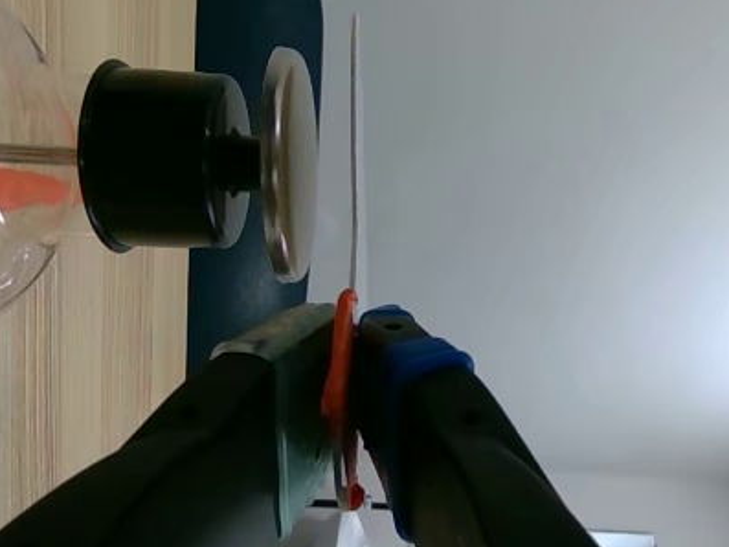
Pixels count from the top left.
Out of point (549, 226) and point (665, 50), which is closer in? Point (665, 50).
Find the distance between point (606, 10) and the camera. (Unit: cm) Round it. About 104 centimeters.
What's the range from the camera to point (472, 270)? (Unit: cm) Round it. About 158 centimeters.
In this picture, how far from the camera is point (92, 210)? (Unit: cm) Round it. About 14 centimeters.
